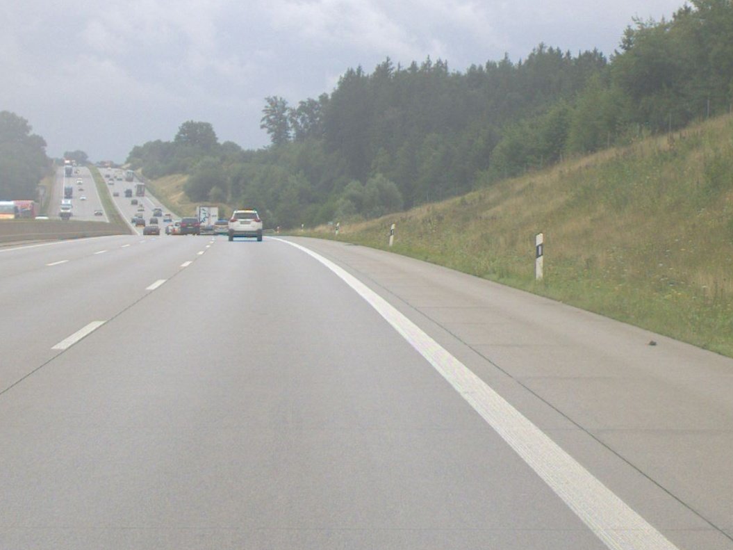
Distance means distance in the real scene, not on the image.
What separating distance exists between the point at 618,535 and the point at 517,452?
3.56m

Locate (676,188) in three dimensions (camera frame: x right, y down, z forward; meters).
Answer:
(10.10, -2.81, 77.81)

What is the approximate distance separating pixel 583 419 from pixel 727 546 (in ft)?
21.2

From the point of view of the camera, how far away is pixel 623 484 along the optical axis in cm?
1313

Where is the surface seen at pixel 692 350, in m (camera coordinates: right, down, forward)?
(3.42, 0.79, 25.04)

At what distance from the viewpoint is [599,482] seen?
1319 cm

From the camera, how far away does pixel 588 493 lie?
12.7 meters

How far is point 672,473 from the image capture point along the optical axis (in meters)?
13.6

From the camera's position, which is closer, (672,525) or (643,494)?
(672,525)

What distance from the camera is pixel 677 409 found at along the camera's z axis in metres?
17.9

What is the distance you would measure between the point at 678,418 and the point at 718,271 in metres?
31.8

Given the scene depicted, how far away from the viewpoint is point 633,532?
11.1m

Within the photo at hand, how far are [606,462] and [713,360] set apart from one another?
9.84 metres

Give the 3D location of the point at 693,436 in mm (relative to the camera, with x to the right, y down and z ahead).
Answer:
(2148, 1053, 15735)

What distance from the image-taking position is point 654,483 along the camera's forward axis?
1300cm

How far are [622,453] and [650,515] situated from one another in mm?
2681

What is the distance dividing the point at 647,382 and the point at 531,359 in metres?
3.24

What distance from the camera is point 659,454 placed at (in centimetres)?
1467

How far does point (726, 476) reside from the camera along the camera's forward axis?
13557 mm
